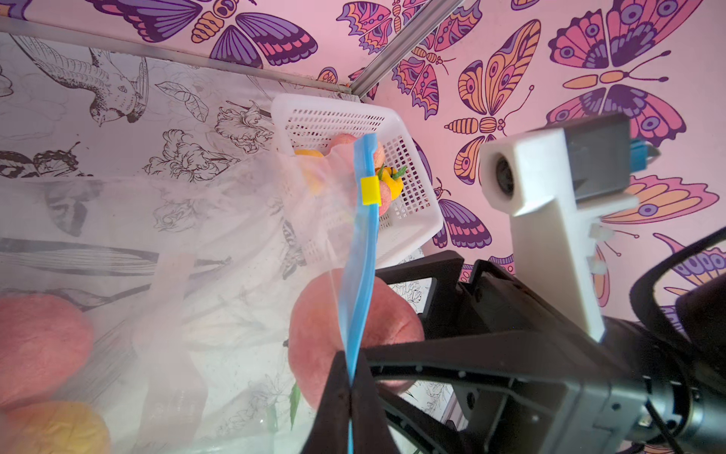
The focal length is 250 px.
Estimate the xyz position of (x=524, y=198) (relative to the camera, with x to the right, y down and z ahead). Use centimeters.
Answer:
(7.2, -0.9, 10.4)

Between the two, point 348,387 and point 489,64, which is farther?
point 489,64

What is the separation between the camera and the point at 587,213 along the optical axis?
0.102 m

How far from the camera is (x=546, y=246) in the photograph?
0.114 m

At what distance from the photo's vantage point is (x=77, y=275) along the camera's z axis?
9.26 inches

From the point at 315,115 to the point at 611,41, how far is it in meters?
0.497

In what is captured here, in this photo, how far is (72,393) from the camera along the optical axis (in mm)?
213

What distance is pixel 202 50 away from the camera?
40.6 centimetres

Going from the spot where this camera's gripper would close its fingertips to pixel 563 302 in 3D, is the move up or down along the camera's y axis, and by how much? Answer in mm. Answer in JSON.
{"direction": "up", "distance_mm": 18}

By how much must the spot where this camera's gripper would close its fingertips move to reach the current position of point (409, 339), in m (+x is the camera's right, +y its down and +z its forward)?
(0.028, 0.003, 0.028)

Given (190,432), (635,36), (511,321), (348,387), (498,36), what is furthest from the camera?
(498,36)

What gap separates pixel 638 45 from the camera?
1.307ft

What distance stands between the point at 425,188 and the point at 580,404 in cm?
50.5

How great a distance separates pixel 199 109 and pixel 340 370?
15.91 inches

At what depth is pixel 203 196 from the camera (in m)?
0.333

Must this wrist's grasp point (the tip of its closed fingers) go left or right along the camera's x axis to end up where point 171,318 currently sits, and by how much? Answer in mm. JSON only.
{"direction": "left", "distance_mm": 193}

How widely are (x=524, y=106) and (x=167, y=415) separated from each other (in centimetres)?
70.0

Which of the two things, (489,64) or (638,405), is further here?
(489,64)

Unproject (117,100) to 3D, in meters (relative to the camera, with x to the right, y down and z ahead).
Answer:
(-0.275, -0.135, 0.298)

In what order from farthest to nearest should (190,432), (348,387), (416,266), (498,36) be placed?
(498,36) > (190,432) > (416,266) > (348,387)

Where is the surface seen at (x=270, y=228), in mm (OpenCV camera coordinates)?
(-122, 9, 385)

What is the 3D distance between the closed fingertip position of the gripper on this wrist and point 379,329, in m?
0.029

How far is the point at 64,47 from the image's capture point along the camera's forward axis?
27.9 centimetres

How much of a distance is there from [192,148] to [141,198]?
0.090 metres

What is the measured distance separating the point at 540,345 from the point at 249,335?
12.40 inches

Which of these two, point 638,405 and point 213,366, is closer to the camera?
point 638,405

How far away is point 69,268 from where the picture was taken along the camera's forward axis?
233 mm
